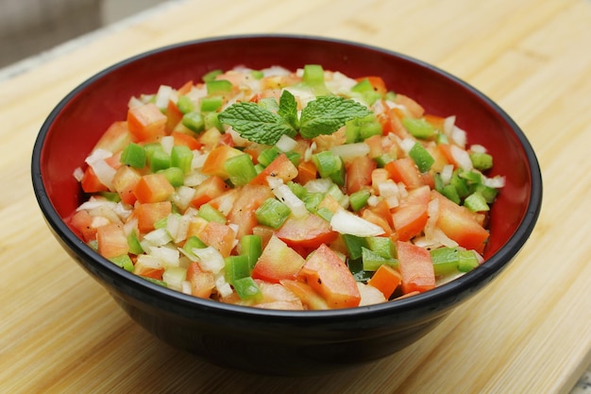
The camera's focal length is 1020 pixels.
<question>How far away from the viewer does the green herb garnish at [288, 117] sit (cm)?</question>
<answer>approximately 36.0 centimetres</answer>
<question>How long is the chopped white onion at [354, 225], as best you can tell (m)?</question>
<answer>approximately 0.018 metres</answer>
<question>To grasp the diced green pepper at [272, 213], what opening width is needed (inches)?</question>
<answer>approximately 0.5 inches</answer>
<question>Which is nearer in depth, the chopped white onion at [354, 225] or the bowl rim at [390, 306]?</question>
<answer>the bowl rim</answer>
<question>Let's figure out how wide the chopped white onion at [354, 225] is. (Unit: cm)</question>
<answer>approximately 0.6 centimetres</answer>
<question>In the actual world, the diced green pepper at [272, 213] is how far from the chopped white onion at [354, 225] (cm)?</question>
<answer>approximately 2.7 centimetres</answer>
